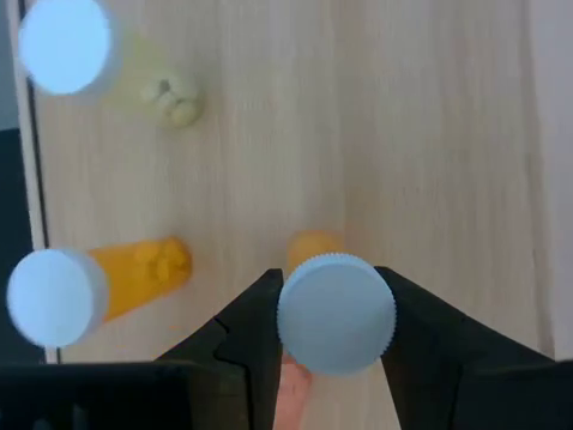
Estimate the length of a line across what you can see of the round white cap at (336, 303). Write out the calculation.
True size ≈ 2.5 cm
Opposite edges: (336, 254), (336, 374)
Size in the image = 374 - 254 = 120 px
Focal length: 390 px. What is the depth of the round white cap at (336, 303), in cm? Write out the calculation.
Distance = focal length * true size / size in the image = 390 * 2.5 / 120 = 8.1 cm
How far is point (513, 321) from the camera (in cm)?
13.8
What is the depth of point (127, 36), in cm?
10.3
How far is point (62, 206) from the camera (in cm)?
16.9
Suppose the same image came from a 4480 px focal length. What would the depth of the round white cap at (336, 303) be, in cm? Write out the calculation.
Distance = focal length * true size / size in the image = 4480 * 2.5 / 120 = 93.3 cm
